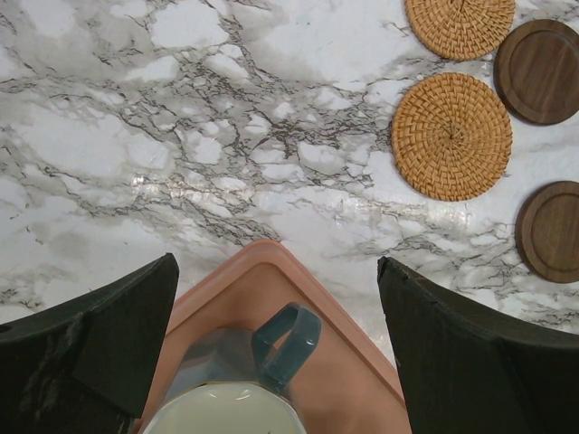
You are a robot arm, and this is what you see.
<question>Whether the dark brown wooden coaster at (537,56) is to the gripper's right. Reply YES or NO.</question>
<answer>YES.</answer>
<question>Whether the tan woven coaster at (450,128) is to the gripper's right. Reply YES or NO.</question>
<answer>YES.</answer>
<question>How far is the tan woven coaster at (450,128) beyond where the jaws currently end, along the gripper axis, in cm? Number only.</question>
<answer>16.8</answer>
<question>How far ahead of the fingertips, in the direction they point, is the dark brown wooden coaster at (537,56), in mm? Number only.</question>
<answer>221</answer>
